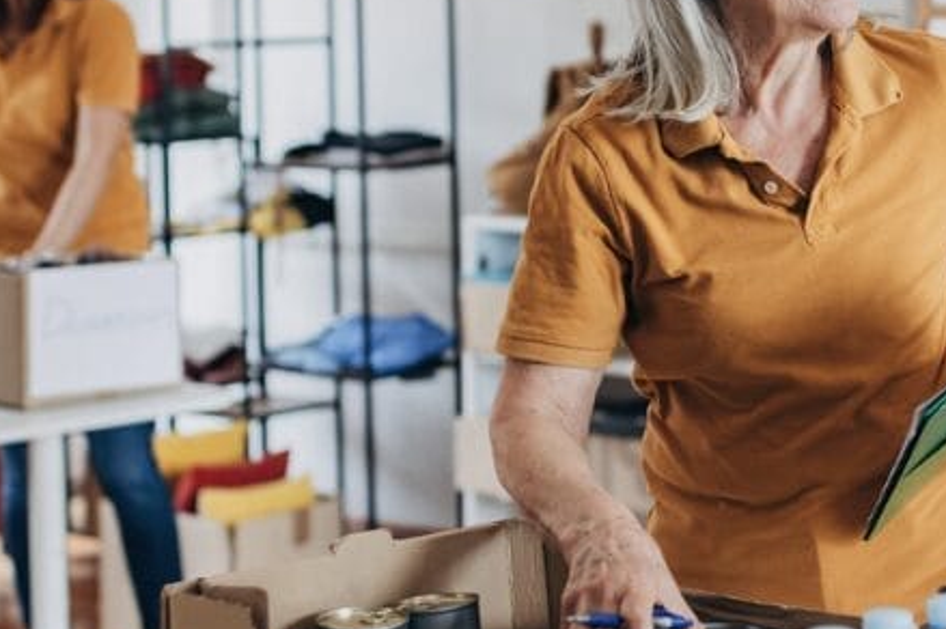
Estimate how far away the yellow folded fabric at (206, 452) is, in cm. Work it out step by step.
Opposite edges: (156, 455), (248, 439)
Real size ≈ 20.9 cm
Size in pixels = √((248 − 156)² + (455 − 439)²) = 93 px
Focal length ≈ 2500 px
Depth = focal length × real size / size in pixels = 2500 × 20.9 / 93 = 561.8 cm
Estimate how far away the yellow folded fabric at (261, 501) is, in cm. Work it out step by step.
Opposite edges: (190, 514), (316, 497)
Real size ≈ 26.8 cm
Size in pixels = √((316 − 190)² + (514 − 497)²) = 127 px
Depth = focal length × real size / size in pixels = 2500 × 26.8 / 127 = 527.6 cm
